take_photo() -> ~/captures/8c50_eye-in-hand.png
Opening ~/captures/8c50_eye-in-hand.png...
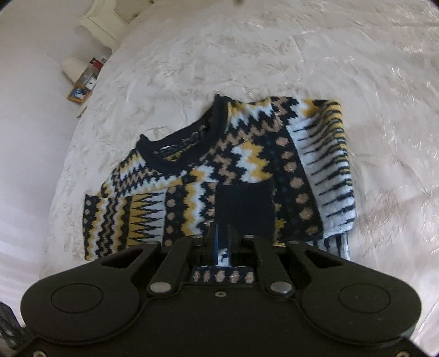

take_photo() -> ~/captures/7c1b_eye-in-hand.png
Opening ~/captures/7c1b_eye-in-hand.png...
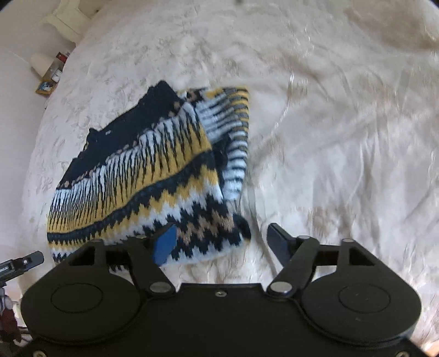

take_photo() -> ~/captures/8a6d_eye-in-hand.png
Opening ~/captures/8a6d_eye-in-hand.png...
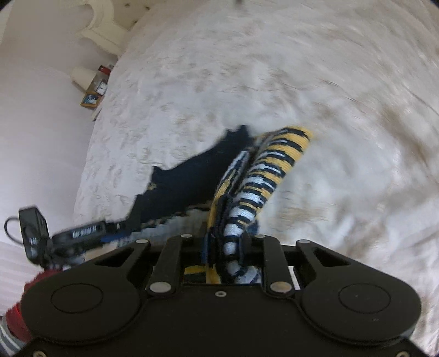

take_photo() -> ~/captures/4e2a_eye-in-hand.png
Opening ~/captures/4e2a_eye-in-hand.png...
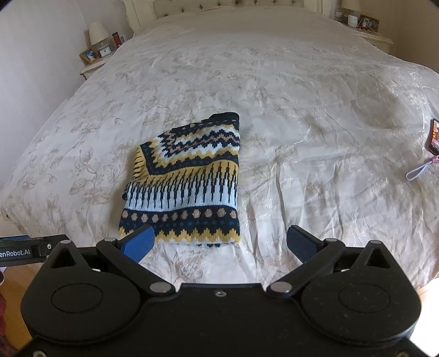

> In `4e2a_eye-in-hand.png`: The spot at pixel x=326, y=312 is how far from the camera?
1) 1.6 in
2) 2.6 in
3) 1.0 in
1) 1.6 in
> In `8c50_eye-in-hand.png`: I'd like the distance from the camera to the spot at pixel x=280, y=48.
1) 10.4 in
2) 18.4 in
1) 10.4 in
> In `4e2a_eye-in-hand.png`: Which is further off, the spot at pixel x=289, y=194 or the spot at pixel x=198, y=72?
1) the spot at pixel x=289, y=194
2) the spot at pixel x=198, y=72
2) the spot at pixel x=198, y=72
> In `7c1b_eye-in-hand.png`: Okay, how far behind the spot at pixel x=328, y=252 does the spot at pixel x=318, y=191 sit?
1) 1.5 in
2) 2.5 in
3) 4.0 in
3) 4.0 in
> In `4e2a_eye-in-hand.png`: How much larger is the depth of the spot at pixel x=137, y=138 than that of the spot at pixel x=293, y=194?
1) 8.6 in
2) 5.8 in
2) 5.8 in
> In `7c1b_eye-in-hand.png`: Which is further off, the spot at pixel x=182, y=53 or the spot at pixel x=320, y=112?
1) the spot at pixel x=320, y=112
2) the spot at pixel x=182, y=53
2) the spot at pixel x=182, y=53
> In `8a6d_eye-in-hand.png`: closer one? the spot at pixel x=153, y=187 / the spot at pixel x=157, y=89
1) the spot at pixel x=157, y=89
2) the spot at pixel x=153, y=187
2) the spot at pixel x=153, y=187
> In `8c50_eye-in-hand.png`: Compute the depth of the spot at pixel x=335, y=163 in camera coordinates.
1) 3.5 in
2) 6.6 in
2) 6.6 in
